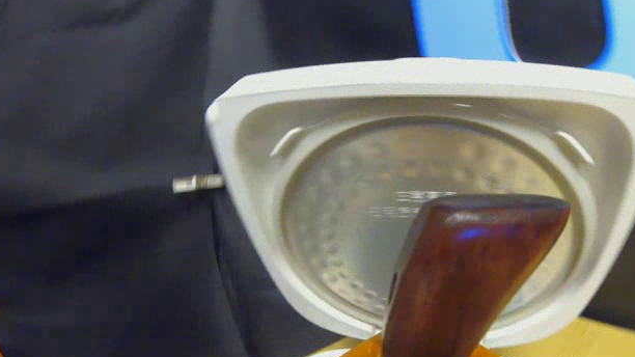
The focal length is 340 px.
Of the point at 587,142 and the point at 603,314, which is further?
the point at 603,314

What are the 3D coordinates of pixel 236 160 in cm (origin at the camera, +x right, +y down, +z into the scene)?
(-4.6, -1.1, 18.3)

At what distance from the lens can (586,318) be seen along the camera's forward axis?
33.3 centimetres

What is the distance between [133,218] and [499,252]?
0.674m

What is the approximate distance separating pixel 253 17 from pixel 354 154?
534mm

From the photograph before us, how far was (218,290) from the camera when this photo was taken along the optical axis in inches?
25.38

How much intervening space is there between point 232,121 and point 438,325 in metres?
0.145

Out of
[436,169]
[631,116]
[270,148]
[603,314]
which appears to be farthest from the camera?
[603,314]

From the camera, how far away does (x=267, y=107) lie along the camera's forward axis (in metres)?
0.159

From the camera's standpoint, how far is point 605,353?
0.876ft

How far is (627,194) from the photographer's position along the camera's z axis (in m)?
0.103

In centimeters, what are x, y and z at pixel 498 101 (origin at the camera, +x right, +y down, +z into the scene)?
(7.2, -3.7, 11.8)

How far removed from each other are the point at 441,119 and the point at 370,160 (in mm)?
44

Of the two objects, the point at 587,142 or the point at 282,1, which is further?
the point at 282,1

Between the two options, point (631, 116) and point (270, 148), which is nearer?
point (631, 116)

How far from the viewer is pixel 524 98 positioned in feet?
0.353

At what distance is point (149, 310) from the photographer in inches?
24.91

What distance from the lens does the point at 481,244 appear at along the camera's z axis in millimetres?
57

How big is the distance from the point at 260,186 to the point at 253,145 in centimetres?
3.0

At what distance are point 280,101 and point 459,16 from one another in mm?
258

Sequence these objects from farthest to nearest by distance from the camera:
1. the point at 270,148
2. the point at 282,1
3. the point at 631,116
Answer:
the point at 282,1 > the point at 270,148 > the point at 631,116

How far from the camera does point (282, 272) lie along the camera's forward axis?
231 millimetres

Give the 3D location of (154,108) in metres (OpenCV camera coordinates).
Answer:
(-0.293, -0.135, 0.520)
